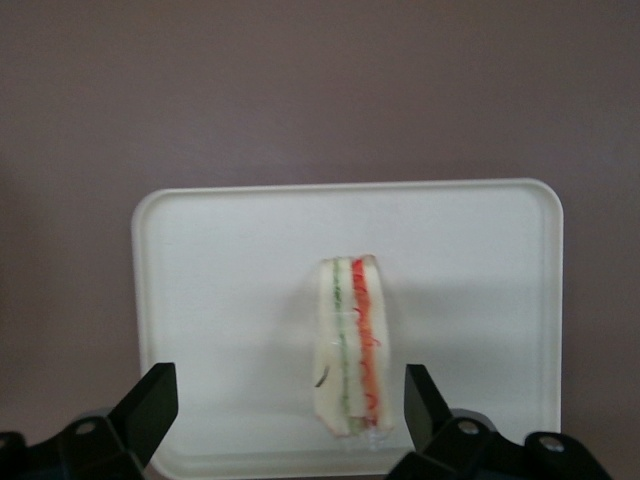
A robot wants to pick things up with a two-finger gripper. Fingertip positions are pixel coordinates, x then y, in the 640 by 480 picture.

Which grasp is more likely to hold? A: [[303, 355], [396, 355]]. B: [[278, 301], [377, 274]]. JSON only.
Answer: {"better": "A", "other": "off_balance"}

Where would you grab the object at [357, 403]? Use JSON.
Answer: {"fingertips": [[303, 350], [397, 342]]}

